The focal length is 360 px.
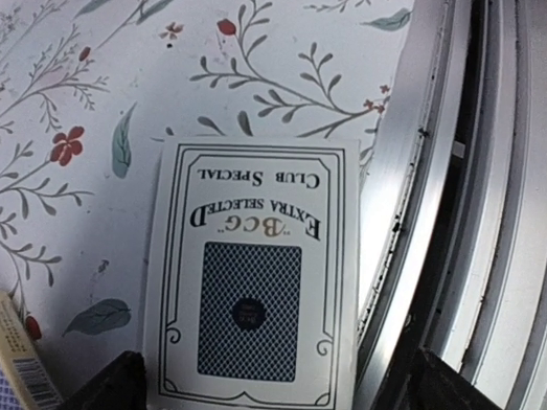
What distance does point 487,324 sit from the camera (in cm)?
11.5

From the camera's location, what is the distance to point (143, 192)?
12.9cm

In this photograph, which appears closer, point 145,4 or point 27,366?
point 27,366

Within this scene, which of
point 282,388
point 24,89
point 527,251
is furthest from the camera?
point 24,89

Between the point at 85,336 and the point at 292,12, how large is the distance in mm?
162

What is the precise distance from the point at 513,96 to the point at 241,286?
0.15m

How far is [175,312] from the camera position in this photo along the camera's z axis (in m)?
0.10

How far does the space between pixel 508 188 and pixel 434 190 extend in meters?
0.04

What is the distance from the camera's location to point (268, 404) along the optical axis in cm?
9.3

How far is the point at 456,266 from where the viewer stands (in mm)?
122

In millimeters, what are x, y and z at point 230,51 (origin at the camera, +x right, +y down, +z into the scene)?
(-18, -65, 141)

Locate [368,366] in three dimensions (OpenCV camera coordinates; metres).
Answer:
(0.033, 0.057, 0.114)

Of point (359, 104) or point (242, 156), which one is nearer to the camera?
point (242, 156)

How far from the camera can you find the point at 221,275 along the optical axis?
0.332 ft

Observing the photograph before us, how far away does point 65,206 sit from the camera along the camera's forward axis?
0.420 ft

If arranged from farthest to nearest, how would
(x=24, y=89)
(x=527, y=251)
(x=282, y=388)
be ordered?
(x=24, y=89)
(x=527, y=251)
(x=282, y=388)

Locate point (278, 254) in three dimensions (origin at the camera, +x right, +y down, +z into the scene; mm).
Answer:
(1, 14, 102)

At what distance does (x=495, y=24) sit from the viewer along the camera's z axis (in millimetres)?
145

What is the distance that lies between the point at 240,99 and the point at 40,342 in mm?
128

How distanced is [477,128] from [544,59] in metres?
0.07

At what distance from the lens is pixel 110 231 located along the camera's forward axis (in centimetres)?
12.6

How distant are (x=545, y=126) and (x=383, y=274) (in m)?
0.11

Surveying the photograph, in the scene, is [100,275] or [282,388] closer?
[282,388]
